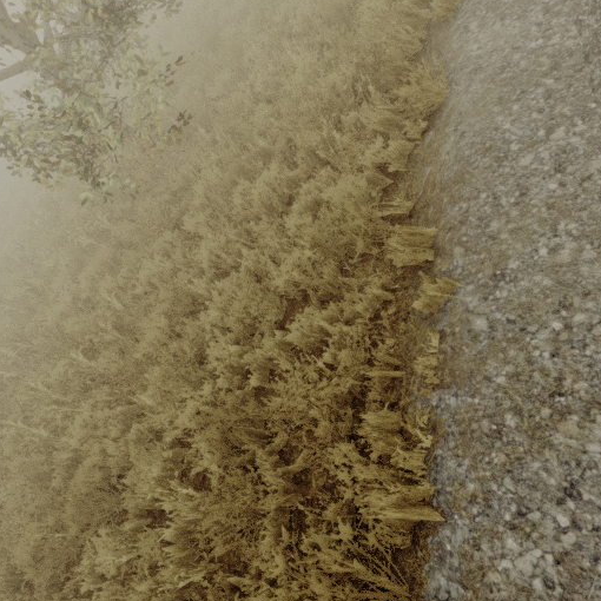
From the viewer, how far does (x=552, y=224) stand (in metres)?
2.43

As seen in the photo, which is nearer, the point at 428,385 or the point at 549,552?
the point at 549,552

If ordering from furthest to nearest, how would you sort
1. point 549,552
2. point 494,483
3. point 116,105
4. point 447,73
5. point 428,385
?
point 116,105 > point 447,73 > point 428,385 > point 494,483 > point 549,552

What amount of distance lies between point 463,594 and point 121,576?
3.26 metres

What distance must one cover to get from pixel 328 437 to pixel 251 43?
7788 mm

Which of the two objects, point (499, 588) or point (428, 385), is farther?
point (428, 385)

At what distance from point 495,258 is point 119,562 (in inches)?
172

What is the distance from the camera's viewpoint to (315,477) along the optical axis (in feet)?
10.4

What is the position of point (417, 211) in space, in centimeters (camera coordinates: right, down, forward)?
(110, -83, 356)

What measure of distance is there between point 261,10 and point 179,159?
11.6 feet

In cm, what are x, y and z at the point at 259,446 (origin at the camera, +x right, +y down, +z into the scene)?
(-38, 136, 351)

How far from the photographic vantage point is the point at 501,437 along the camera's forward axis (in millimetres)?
2103

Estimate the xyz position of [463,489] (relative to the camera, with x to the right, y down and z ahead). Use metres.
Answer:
(0.94, 1.09, 2.16)

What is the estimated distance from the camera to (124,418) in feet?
15.7

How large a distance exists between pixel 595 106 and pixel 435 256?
1.41m

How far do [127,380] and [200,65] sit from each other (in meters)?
6.75

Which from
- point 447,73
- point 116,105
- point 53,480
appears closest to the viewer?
point 447,73

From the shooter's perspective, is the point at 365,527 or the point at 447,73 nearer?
the point at 365,527

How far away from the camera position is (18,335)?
6.78m

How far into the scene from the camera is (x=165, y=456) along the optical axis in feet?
12.8

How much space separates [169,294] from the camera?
4909 mm

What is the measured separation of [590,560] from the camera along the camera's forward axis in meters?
1.68

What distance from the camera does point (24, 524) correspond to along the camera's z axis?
4676 mm
